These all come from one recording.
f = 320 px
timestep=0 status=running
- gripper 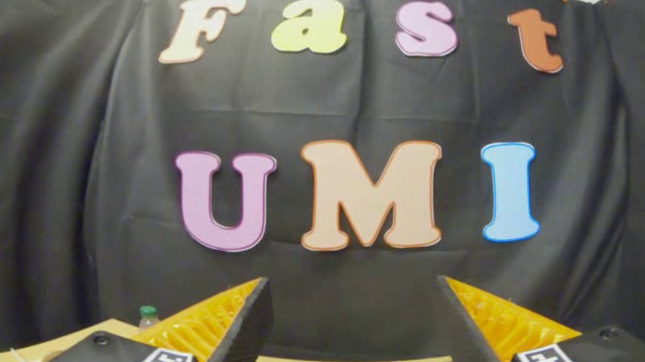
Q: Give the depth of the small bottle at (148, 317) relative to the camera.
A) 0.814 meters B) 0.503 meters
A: B)
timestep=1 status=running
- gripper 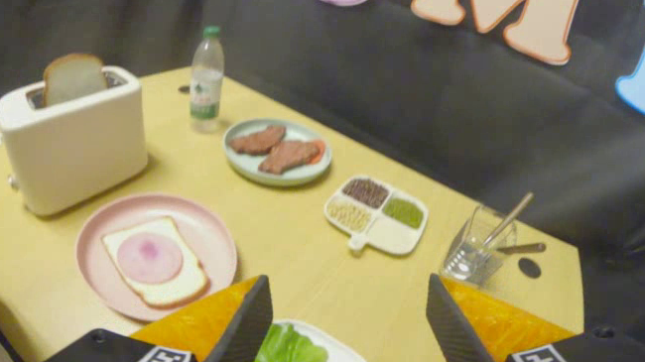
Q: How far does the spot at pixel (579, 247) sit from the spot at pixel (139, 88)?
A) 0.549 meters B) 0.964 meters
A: B)
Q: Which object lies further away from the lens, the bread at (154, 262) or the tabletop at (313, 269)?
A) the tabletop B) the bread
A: A)
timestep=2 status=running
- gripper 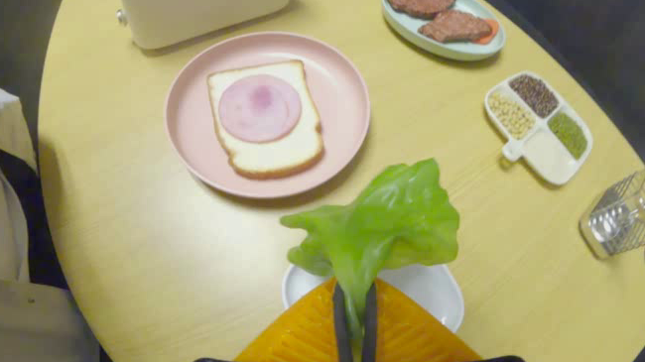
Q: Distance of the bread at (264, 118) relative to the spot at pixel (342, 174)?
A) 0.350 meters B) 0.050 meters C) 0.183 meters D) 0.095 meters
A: D)
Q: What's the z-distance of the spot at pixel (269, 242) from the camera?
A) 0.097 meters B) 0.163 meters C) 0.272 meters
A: C)
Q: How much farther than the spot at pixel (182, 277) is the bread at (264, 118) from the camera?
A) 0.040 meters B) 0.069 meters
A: A)
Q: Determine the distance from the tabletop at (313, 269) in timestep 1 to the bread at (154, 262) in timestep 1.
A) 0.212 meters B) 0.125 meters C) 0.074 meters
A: A)
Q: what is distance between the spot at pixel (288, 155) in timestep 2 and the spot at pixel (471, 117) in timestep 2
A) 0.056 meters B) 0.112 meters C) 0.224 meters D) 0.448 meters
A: C)
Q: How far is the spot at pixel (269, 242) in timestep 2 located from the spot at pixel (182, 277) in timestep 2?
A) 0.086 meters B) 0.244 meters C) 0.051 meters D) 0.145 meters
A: A)
